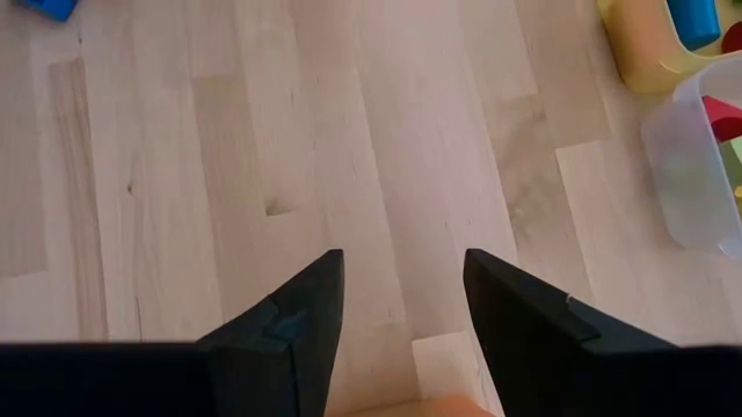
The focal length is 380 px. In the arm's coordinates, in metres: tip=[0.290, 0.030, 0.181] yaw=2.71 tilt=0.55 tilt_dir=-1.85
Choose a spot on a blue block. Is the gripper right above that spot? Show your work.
Blue block: at (693, 29)
Where the gripper would land: (407, 278)
Offset right in the image: about 0.215 m
Offset up in the image: about 0.181 m
Image right, in the arm's axes = (cos(yaw), sin(yaw)) = (cos(2.71), sin(2.71)) = (-0.908, 0.418)
Image up, in the arm's axes = (-sin(yaw), cos(yaw)) = (-0.418, -0.908)
Move = offset right * image right + offset up * image up = 0.215 * (-0.908, 0.418) + 0.181 * (-0.418, -0.908) = (-0.271, -0.074) m
Target = tip + move = (0.290, 0.030) + (-0.271, -0.074) = (0.019, -0.044) m
Distance to move = sqrt((-0.271)^2 + (-0.074)^2) = 0.281 m
Lined up (within 0.02 m)? 0.281 >= 0.02, so no
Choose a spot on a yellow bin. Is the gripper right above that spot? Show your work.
Yellow bin: at (655, 63)
Where the gripper would land: (407, 278)
Offset right in the image: about 0.174 m
Offset up in the image: about 0.147 m
Image right, in the arm's axes = (cos(yaw), sin(yaw)) = (cos(2.71), sin(2.71)) = (-0.908, 0.418)
Image up, in the arm's axes = (-sin(yaw), cos(yaw)) = (-0.418, -0.908)
Move = offset right * image right + offset up * image up = 0.174 * (-0.908, 0.418) + 0.147 * (-0.418, -0.908) = (-0.219, -0.061) m
Target = tip + move = (0.290, 0.030) + (-0.219, -0.061) = (0.071, -0.031) m
Distance to move = sqrt((-0.219)^2 + (-0.061)^2) = 0.227 m
Lined up (within 0.02 m)? 0.227 >= 0.02, so no
